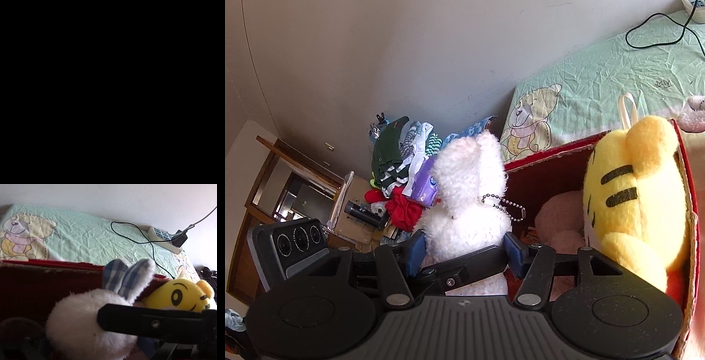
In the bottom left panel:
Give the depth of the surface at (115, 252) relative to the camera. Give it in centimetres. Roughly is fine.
Somewhere near 45 cm.
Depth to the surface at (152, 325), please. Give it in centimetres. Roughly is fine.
Estimated at 9 cm.
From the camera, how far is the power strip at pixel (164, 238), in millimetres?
About 624 mm from the camera.
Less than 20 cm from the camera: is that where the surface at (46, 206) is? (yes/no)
no
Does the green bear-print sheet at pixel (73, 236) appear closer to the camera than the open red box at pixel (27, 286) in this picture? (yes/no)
no
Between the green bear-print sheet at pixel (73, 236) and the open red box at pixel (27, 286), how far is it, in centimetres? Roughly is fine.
Roughly 30 cm in a straight line.
